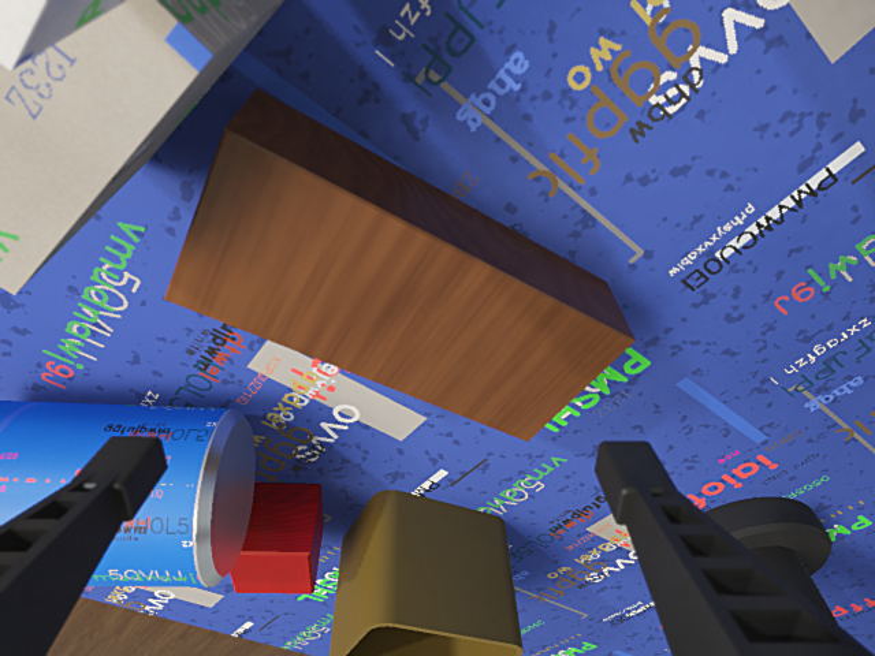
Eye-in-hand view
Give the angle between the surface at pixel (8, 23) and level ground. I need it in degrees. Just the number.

12

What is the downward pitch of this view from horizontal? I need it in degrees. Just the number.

51

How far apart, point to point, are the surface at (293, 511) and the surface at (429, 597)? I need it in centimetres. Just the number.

8

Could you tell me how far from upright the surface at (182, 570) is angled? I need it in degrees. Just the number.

84

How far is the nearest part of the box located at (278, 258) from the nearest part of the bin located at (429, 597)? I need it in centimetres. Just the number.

10

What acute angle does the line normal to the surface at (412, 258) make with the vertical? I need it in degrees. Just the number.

0

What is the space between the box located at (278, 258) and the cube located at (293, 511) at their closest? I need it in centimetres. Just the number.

12

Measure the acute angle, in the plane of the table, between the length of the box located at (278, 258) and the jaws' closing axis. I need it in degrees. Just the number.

30

